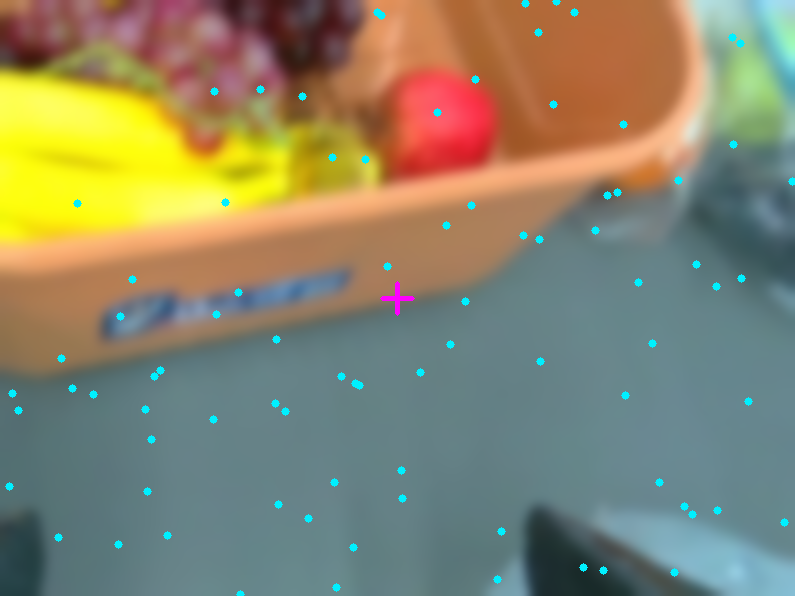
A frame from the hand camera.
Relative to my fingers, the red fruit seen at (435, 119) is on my right.
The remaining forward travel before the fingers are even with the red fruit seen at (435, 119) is 32.5 cm.
